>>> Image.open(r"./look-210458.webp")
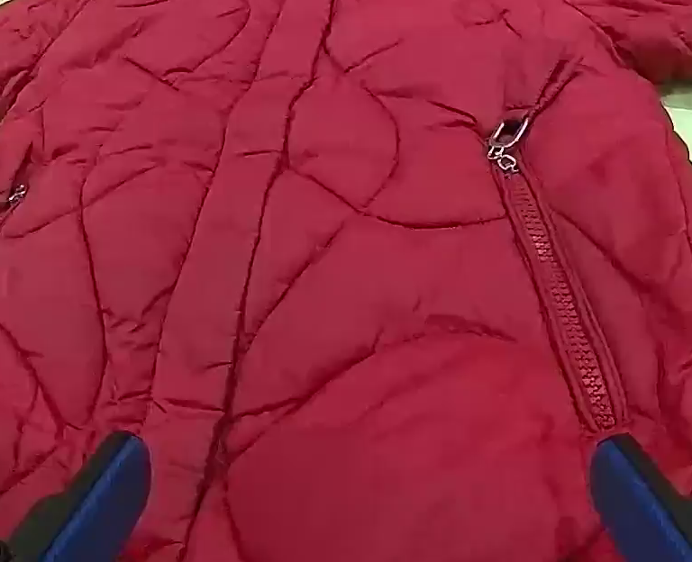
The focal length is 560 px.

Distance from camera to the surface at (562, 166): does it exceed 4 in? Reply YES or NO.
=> YES.
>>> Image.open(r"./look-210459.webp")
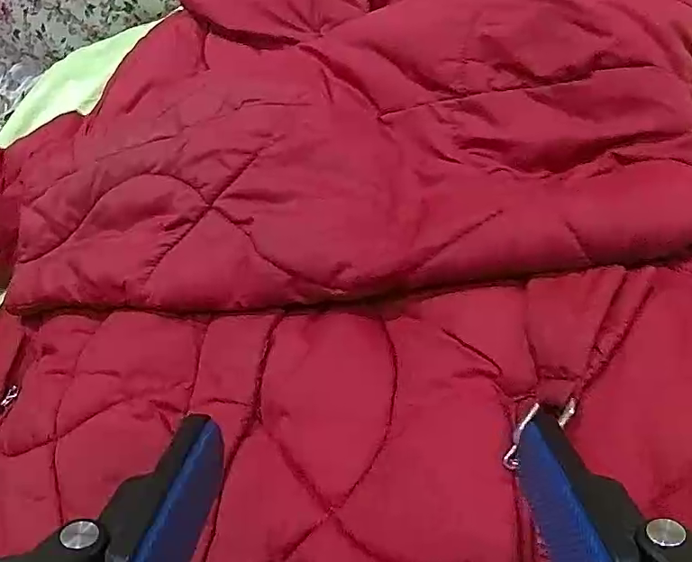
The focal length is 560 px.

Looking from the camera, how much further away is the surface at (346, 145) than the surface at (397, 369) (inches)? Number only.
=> 1.9
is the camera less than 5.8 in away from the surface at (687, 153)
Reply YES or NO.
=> NO.
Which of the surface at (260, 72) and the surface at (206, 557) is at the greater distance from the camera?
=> surface at (260, 72)
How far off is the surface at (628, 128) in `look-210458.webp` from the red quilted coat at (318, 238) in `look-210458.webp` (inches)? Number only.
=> 6.3
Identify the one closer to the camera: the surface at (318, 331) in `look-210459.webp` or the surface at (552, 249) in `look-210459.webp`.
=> surface at (552, 249) in `look-210459.webp`
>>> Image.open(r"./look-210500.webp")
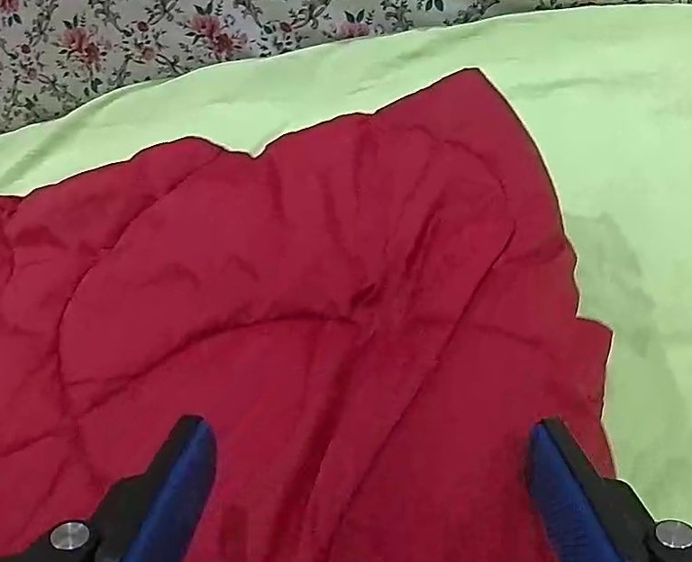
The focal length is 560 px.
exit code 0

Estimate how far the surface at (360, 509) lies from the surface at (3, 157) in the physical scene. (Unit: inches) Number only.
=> 23.2
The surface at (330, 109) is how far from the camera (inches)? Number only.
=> 18.0
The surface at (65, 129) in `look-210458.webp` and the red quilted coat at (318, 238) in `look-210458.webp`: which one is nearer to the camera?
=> red quilted coat at (318, 238) in `look-210458.webp`
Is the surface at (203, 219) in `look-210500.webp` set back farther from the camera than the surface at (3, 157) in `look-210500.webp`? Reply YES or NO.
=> NO.
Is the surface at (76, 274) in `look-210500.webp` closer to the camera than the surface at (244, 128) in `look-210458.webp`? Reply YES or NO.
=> YES.
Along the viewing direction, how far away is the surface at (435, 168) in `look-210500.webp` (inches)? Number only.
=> 8.9
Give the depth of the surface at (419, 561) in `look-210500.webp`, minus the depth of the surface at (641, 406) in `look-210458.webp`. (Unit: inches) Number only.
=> -1.3
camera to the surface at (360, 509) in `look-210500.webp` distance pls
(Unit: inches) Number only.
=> 5.8
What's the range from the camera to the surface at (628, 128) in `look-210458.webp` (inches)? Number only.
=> 9.3
